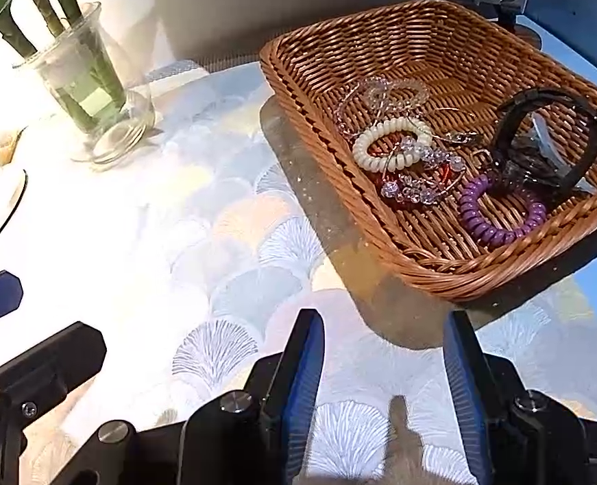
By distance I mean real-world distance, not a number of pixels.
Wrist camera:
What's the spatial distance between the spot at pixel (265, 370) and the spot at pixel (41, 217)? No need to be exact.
43 cm
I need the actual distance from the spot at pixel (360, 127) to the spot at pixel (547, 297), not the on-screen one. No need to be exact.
19 cm
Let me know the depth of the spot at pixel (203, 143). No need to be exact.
39 cm
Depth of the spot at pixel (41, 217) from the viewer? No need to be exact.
41 cm
